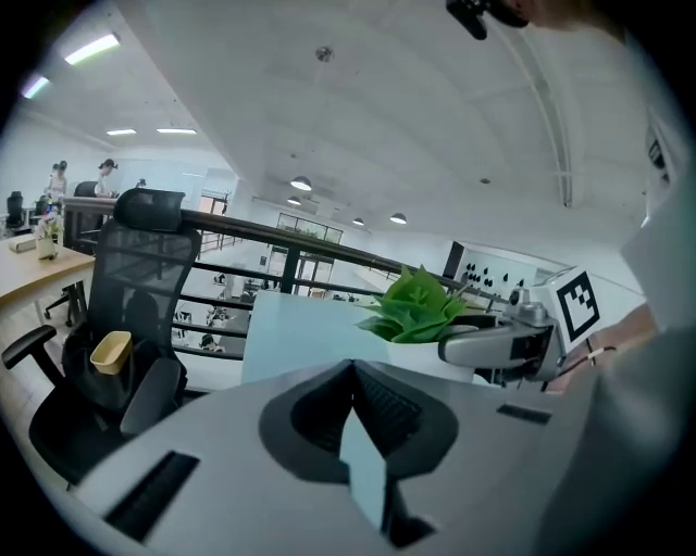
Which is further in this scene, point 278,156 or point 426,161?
point 278,156

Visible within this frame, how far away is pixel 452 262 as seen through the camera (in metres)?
5.179

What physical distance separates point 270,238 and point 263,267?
789.4 centimetres

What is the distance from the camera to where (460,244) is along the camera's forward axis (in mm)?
5116

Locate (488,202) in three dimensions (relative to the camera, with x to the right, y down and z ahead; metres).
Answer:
(3.708, -2.066, 3.289)

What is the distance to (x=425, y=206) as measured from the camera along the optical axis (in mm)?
5172

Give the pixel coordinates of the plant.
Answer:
(419, 306)

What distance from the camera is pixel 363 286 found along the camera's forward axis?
322.04 inches

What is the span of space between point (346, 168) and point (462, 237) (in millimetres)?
4008

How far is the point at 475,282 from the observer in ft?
16.301

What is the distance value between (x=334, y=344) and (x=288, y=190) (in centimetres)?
735.9

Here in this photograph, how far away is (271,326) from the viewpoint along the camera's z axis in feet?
1.407

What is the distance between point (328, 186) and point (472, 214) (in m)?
5.130

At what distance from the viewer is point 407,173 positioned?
154.72 inches

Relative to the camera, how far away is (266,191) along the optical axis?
19.749 feet

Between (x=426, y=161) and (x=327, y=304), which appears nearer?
(x=327, y=304)

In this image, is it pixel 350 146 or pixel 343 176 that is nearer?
pixel 350 146

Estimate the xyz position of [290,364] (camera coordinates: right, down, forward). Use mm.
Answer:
(-121, 178, 317)
